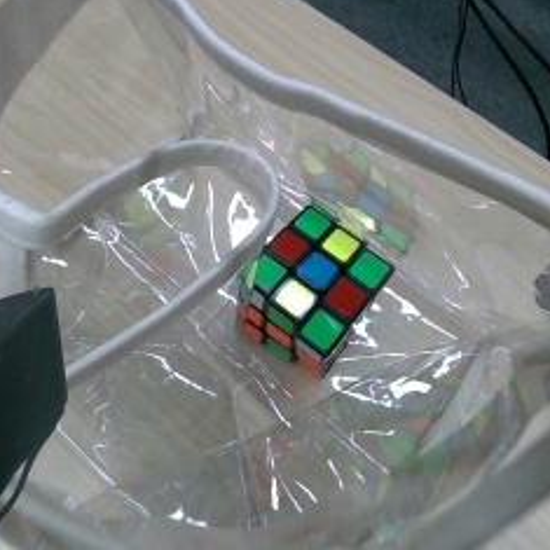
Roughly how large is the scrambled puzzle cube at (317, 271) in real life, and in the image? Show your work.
Real size ~ 7.2 cm
Edges: (269, 345), (345, 230)
Apparent size = sqrt((345 - 269)**2 + (345 - 230)**2) = 138 px
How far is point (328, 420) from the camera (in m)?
0.267
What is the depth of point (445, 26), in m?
1.392
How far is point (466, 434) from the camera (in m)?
0.268
